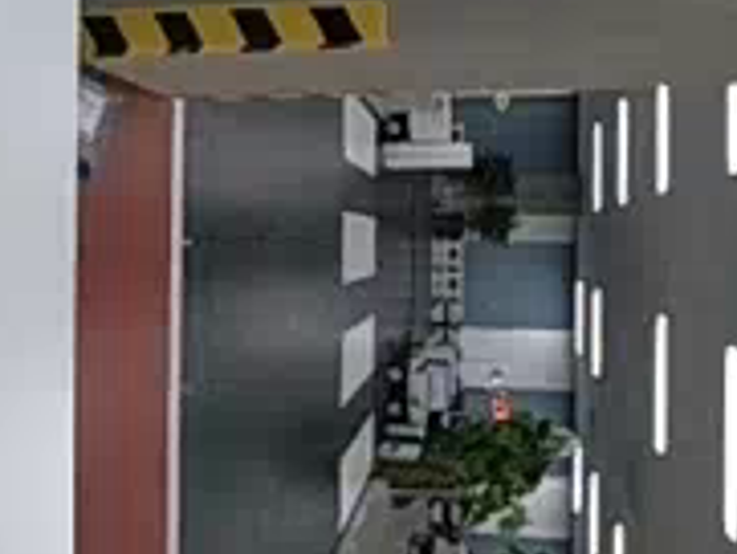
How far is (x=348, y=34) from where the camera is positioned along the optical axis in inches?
78.51

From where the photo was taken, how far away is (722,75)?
245.7 cm

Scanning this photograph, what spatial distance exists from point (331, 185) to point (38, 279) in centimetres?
574.4

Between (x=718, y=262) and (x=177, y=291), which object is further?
(x=718, y=262)

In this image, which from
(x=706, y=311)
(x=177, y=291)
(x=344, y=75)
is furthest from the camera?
(x=706, y=311)

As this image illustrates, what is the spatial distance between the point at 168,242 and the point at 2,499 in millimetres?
2687

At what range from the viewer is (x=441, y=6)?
193.9 centimetres

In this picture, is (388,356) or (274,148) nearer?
(274,148)

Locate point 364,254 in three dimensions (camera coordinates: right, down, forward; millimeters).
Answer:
(-52, -203, 7812)

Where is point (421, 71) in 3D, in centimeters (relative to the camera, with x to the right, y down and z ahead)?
(13.7, -54.9, 234.6)

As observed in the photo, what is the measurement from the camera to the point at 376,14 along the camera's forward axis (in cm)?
196.5

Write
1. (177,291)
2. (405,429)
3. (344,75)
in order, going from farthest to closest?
(405,429), (177,291), (344,75)

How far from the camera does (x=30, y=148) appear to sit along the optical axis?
40.3cm

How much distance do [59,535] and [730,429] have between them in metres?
6.289

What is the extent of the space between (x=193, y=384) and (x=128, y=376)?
2.079 ft

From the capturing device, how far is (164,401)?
120.73 inches

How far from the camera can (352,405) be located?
23.584ft

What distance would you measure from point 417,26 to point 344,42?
17.2 cm

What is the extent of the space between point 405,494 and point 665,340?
114.63 inches

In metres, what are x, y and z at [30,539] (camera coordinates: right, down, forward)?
(-0.163, 0.127, 0.419)

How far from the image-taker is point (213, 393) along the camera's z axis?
11.792 ft

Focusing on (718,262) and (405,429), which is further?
(405,429)

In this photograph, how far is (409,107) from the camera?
29.508 ft
